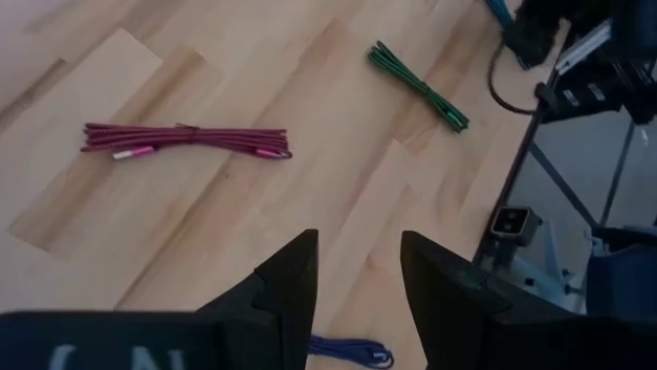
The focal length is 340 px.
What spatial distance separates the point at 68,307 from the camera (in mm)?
256

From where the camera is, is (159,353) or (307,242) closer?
(159,353)

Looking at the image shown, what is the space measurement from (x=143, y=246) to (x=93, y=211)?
0.046 metres

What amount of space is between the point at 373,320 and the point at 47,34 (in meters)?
0.397

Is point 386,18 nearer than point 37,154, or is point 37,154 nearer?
point 37,154

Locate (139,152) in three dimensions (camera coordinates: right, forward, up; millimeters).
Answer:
(-154, 276, 26)

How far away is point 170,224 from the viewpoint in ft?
0.957

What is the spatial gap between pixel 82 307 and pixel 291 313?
27.6 cm

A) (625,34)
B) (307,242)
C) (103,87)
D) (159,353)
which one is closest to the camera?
(159,353)

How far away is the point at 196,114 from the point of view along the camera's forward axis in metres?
0.307

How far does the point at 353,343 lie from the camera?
35.9cm

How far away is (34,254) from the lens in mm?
249

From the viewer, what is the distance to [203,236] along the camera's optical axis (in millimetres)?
304

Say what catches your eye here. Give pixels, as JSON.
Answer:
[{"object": "maroon cable", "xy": [188, 138]}]

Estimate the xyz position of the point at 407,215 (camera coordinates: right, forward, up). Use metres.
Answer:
(0.095, 0.411, -0.037)

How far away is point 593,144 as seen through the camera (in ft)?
7.306

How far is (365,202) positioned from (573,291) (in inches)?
79.47

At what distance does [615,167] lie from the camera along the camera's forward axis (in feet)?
7.725
